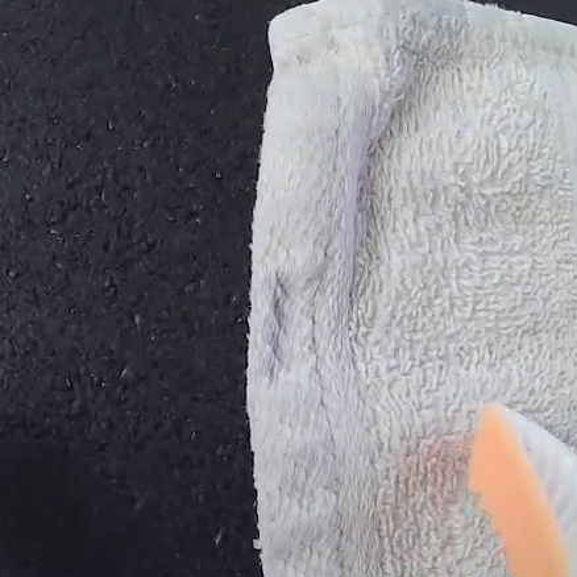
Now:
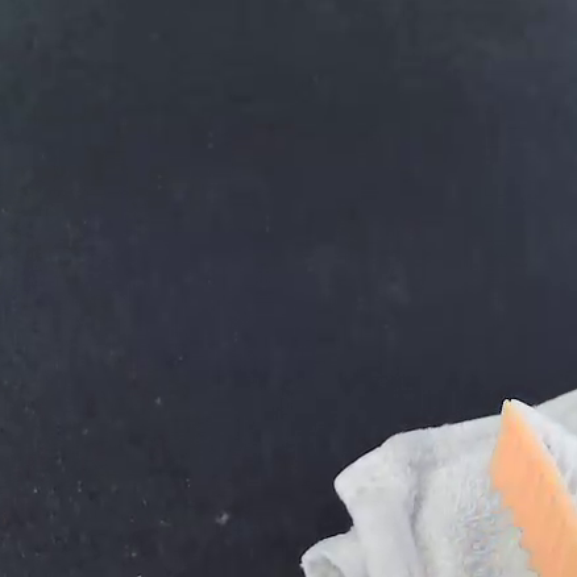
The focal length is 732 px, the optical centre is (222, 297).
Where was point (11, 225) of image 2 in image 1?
[161, 356]
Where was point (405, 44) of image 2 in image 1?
out of view
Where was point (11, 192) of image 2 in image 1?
[157, 258]
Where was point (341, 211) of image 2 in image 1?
out of view
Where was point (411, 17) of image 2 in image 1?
out of view
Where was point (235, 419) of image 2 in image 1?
out of view
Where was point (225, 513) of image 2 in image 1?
out of view
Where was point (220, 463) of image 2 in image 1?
out of view
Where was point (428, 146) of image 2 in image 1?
out of view
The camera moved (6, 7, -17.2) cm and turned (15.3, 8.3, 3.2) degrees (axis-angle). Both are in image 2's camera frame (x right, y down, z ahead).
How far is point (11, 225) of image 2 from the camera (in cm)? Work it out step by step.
Same point in image 1: (161, 356)
Lens distortion: too large to triangulate
Depth by eye ~ 28.1 cm
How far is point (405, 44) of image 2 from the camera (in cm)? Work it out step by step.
Same point in image 1: out of view, so can't triangulate
Depth by eye ~ 37.3 cm
